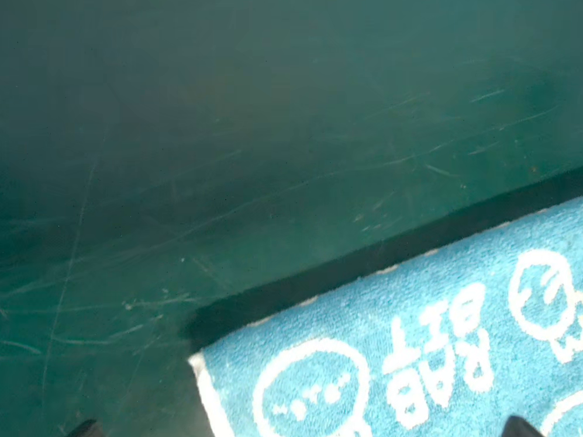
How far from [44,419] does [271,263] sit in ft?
0.337

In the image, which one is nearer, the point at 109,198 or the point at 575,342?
the point at 109,198

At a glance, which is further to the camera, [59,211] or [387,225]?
[387,225]

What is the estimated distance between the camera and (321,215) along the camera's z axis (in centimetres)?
17.4

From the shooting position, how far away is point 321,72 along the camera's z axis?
17.1 cm

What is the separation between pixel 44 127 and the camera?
0.512 feet

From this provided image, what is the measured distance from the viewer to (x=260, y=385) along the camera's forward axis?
16.5cm

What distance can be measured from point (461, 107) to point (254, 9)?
0.105 m

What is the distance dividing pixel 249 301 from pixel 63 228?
0.079 meters

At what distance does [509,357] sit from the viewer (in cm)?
18.2

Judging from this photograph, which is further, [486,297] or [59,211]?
[486,297]

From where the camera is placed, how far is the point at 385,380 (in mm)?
173

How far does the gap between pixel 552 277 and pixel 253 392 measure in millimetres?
146

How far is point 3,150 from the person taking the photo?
0.507 ft

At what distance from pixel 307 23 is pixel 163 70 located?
0.065 m

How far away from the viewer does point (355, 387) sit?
17.1 cm

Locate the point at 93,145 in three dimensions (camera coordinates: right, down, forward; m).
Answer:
(-0.079, -0.028, 0.159)

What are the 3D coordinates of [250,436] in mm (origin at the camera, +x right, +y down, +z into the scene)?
(-16, 81, 165)

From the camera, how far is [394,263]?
18.0 centimetres

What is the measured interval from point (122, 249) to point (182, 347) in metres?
0.045

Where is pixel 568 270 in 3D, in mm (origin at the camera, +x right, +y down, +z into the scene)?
(133, 23, 185)
